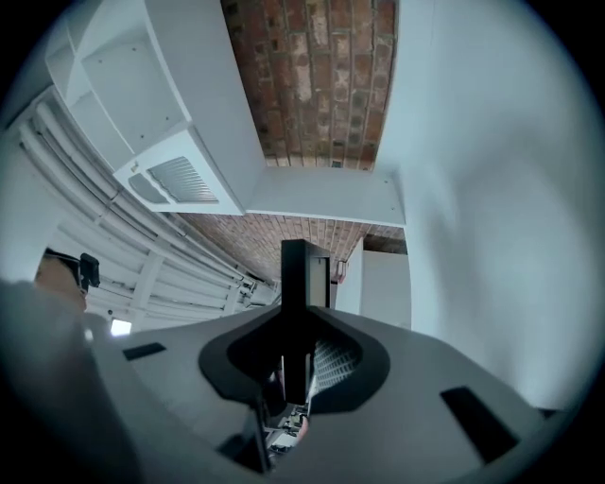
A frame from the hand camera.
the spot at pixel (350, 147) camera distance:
416 mm
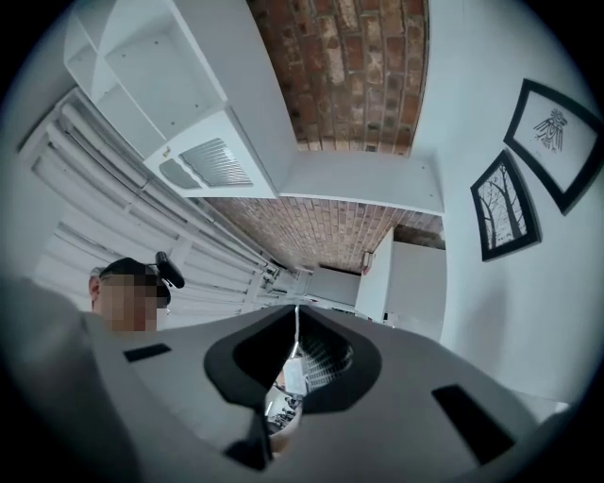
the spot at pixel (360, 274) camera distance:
2310 mm
